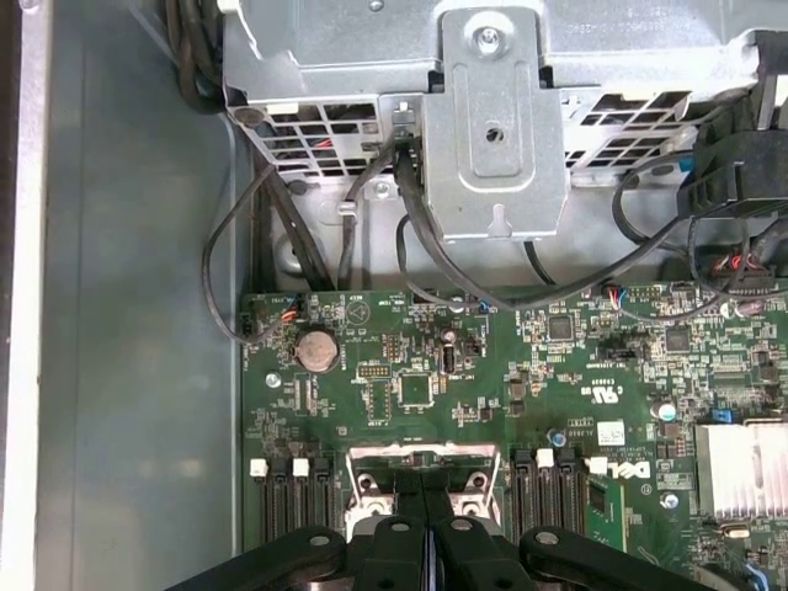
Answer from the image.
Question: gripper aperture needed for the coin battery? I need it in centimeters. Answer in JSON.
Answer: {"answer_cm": 2.1}

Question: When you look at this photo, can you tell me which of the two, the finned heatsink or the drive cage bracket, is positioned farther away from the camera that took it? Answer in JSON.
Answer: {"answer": "finned heatsink"}

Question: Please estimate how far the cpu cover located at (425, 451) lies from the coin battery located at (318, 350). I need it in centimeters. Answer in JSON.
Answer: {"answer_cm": 7.3}

